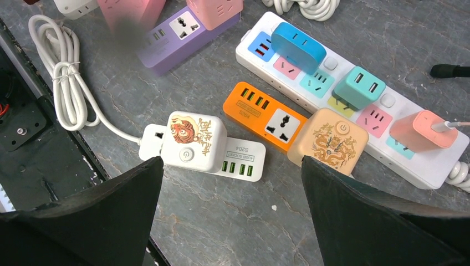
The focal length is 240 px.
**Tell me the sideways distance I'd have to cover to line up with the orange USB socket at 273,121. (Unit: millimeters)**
51 mm to the right

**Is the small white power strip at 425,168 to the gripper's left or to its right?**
right

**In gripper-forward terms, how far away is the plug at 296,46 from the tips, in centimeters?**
15.6 cm

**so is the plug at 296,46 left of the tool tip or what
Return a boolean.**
false

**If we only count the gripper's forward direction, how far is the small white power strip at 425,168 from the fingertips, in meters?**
0.063 m

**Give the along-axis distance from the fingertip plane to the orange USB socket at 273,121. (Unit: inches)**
4.7 in

